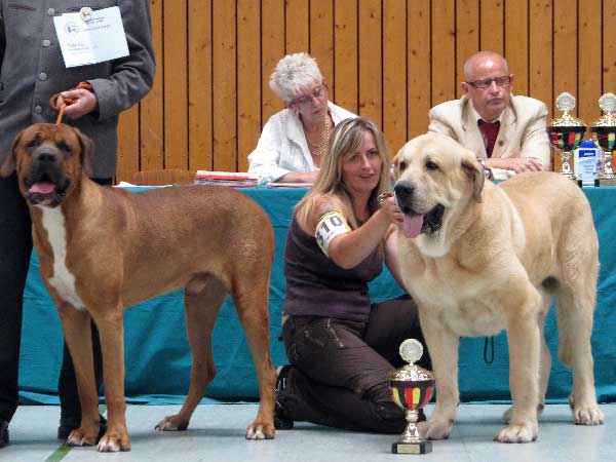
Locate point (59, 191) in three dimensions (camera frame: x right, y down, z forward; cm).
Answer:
(-78, -12, 518)

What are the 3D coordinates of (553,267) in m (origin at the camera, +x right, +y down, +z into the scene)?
(0.91, 0.14, 6.19)

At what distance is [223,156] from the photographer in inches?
501

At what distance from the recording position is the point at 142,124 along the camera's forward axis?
12772 millimetres

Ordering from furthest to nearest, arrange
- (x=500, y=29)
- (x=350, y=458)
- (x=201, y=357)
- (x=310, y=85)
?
(x=500, y=29) > (x=310, y=85) > (x=201, y=357) > (x=350, y=458)

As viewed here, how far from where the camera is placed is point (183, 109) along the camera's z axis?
12.7 m

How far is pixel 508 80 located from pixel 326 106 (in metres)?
1.02

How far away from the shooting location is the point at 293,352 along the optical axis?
20.7 ft

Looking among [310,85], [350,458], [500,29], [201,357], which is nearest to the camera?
[350,458]

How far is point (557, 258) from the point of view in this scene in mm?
6232

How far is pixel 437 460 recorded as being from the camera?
5118 millimetres

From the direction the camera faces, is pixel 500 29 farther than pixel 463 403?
Yes

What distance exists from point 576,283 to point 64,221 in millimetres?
2025

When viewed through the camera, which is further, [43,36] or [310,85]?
[310,85]

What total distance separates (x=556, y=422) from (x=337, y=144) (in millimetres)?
1338

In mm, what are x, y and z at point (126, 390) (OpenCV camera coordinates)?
(-803, 707, 7364)

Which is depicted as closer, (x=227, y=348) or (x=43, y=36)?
(x=43, y=36)

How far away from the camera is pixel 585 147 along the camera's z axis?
7.85 metres

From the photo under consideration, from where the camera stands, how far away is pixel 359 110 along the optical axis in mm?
12661

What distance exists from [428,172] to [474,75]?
3579mm

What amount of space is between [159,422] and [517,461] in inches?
73.2

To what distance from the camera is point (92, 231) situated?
17.5 feet

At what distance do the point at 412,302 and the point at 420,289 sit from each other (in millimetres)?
955
